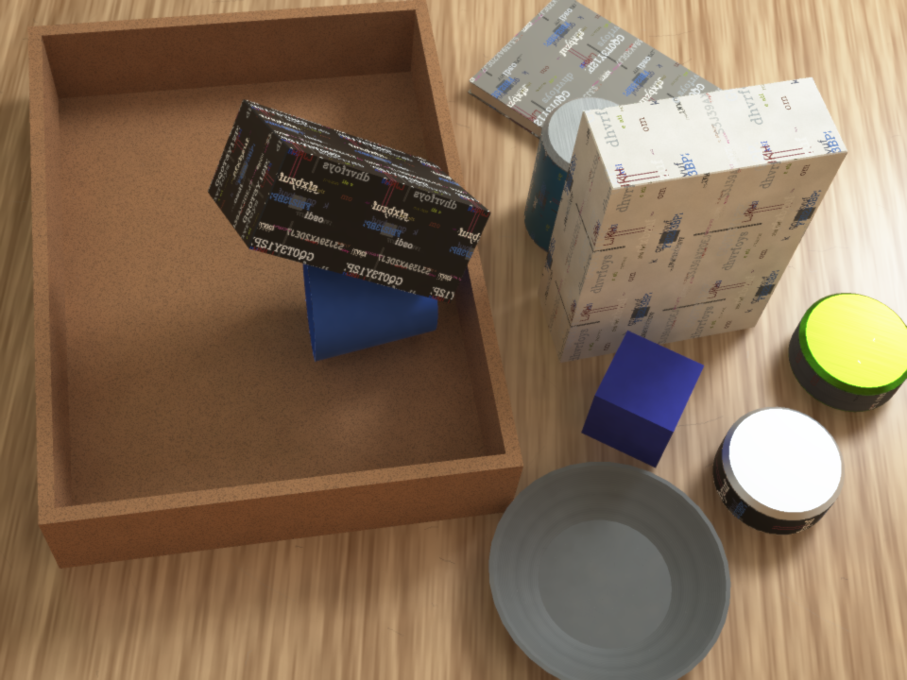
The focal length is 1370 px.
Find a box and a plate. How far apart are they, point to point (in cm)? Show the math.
Box: at (684, 213), depth ≈ 85.6 cm
Plate: at (609, 574), depth ≈ 91.4 cm
Gap across the image ≈ 23.9 cm
Depth gap = 91.4 - 85.6 = 5.8 cm
Straight-line distance = √(gap across the image² + depth gap²) = √(23.9² + 5.8²) = 24.6 cm
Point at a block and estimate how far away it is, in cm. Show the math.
Location: (641, 399)
Edge pixels: (617, 449), (664, 348)
Size in pixels = √((664 - 617)² + (449 - 348)²) = 111 px
Real size ≈ 7.9 cm
Depth = focal length · real size / size in pixels = 1370 · 7.9 / 111 = 97.5 cm
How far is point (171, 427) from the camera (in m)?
0.944
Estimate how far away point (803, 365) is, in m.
0.984
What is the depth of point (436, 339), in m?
0.995
